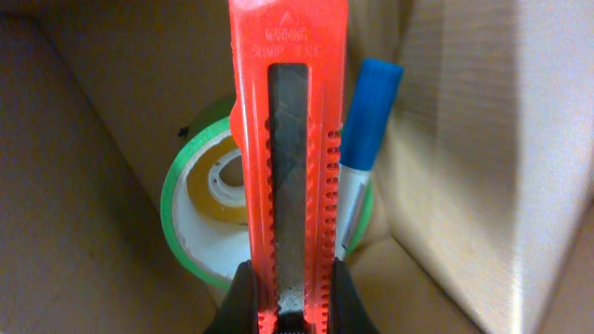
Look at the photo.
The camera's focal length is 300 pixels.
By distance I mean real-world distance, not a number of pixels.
Input: Any idea how far point <25, 224> is from point <51, 139>?
Output: Approximately 3.8 centimetres.
Input: How far away does point <130, 27> sit from the point where this was shot?
Output: Approximately 13.5 centimetres.
Input: does point <18, 19> exceed 30 centimetres in distance from the camera
Output: No.
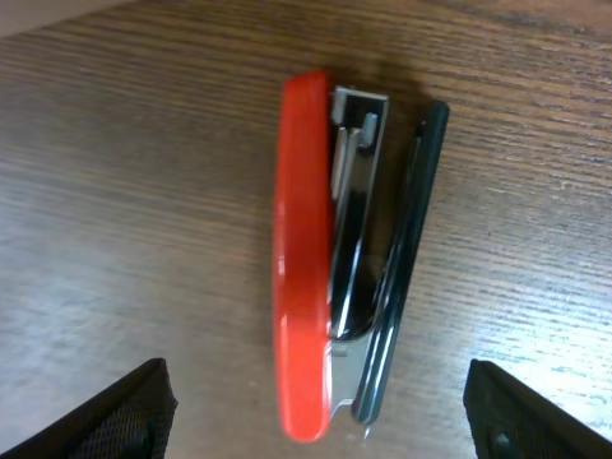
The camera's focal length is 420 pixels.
Input: Any idea how far point <110, 209> is from point <123, 267>?
Output: Approximately 2.0 centimetres.
Input: How far away does point <347, 437> sit from the point where this was shot?
Output: Approximately 14.7 centimetres.
Input: does point <545, 222> exceed 27 centimetres in distance from the camera
Output: No.
